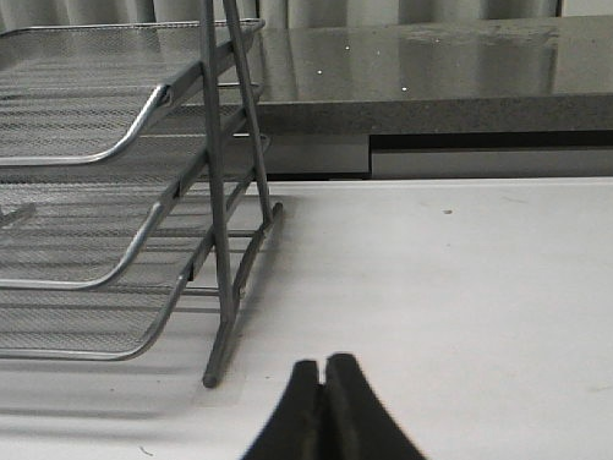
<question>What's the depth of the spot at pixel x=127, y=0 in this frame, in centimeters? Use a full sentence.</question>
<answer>The spot at pixel x=127, y=0 appears at a camera distance of 131.3 centimeters.</answer>
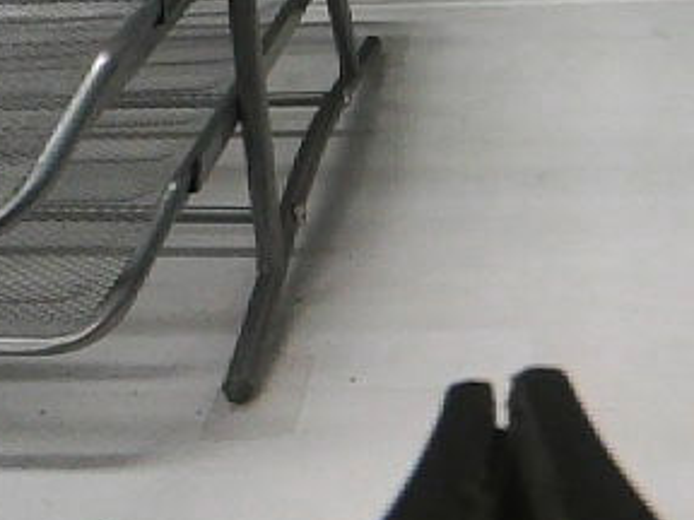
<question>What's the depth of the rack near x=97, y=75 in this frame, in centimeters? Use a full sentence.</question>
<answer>The rack near x=97, y=75 appears at a camera distance of 33.2 centimeters.</answer>
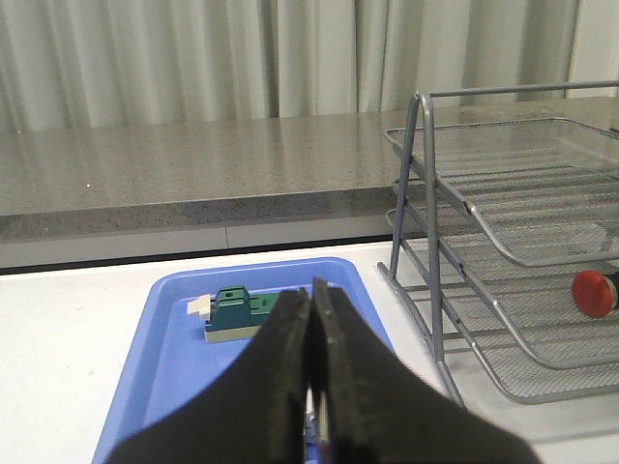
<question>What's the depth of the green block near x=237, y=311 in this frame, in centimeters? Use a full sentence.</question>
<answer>The green block near x=237, y=311 appears at a camera distance of 52.2 centimeters.</answer>
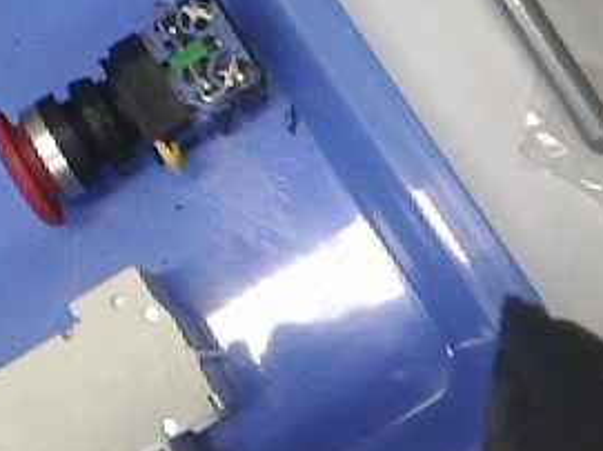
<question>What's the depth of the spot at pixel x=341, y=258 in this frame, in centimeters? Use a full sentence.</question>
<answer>The spot at pixel x=341, y=258 appears at a camera distance of 31.5 centimeters.</answer>
